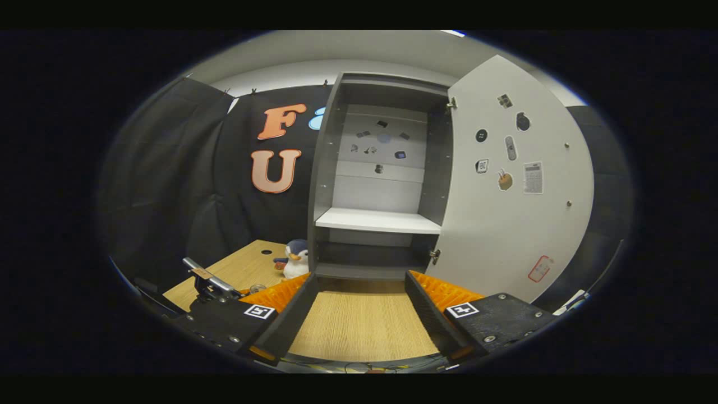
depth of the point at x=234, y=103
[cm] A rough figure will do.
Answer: 81 centimeters
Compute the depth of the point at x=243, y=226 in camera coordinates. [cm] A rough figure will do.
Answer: 97 centimeters
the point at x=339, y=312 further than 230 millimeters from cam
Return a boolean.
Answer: True
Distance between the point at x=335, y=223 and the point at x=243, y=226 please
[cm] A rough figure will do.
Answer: 82 centimeters
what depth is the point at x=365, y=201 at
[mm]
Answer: 798 millimeters
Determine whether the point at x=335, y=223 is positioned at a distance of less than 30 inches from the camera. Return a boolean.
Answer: True
